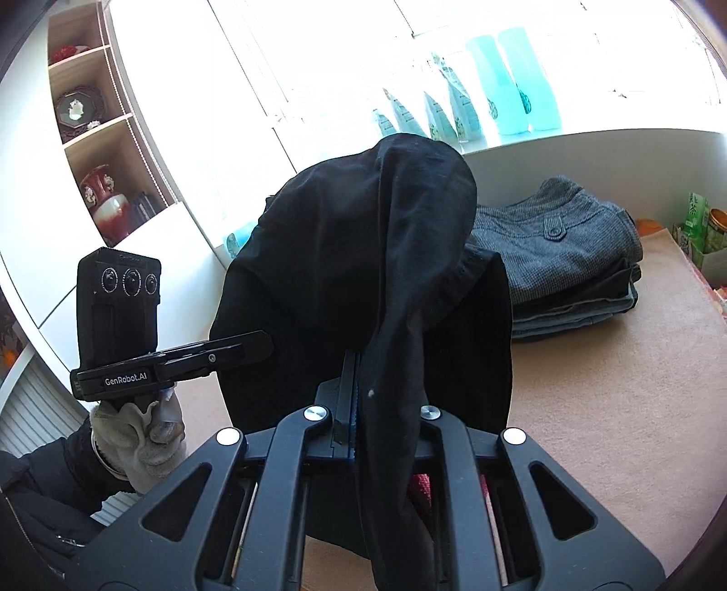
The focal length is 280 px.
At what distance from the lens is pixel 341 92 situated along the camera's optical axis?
1.115m

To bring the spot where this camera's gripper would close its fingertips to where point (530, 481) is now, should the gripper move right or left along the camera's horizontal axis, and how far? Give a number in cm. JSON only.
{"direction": "right", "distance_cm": 3.8}

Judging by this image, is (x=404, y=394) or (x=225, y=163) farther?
(x=225, y=163)

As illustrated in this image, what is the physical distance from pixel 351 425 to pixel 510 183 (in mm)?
499

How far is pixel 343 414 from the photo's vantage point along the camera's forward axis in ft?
0.266

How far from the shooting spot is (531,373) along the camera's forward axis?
0.827 feet

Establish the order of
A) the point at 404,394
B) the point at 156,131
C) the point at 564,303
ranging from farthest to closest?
the point at 156,131 → the point at 564,303 → the point at 404,394

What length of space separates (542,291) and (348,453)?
0.256 meters

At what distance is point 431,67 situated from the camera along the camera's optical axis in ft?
1.519

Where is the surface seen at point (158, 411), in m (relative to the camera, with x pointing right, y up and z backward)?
(-0.168, -0.102, -0.164)

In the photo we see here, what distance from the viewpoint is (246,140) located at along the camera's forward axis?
110.3 cm

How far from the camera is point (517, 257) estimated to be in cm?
27.4

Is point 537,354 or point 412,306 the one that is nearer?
point 412,306

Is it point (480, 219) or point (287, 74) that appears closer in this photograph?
point (480, 219)

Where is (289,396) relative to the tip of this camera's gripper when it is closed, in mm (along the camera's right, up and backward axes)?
(-46, -29, -24)

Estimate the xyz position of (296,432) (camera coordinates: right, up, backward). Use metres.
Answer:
(-0.019, -0.041, -0.069)

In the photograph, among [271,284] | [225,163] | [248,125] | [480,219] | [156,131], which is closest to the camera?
[271,284]

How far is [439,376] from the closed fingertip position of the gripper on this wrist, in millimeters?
38

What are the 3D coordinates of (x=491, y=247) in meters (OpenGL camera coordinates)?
(0.144, 0.045, -0.293)

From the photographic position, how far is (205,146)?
0.826 meters

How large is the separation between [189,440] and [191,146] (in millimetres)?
934

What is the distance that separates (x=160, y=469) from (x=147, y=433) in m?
0.047

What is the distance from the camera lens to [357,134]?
48.54 inches

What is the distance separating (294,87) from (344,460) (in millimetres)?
1547

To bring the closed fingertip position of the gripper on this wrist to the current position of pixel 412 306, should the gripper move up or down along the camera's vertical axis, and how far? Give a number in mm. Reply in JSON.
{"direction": "up", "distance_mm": 30}

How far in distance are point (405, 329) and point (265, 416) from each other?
118 millimetres

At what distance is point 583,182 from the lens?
0.364 meters
